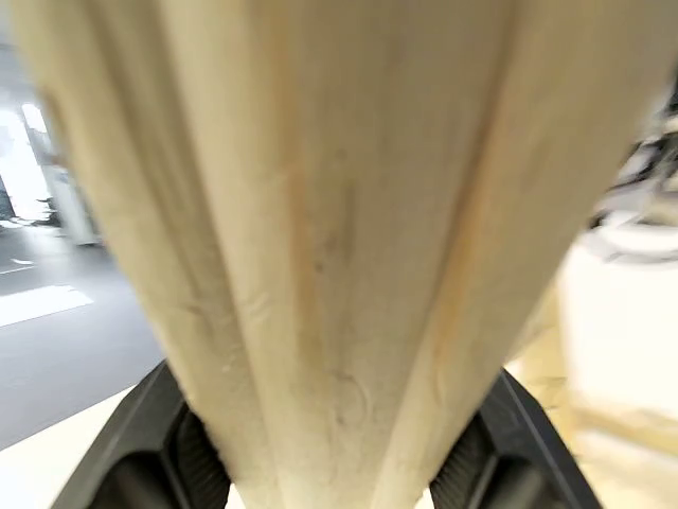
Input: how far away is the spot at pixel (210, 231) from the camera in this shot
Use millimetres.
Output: 50mm
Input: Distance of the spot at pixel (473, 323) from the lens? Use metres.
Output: 0.049m
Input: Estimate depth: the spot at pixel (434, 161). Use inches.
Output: 1.8in
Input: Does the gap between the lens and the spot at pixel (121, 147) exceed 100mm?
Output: no
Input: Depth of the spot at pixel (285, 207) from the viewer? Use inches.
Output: 1.9in
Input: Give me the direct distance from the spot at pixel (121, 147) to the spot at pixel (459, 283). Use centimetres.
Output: 5.5cm
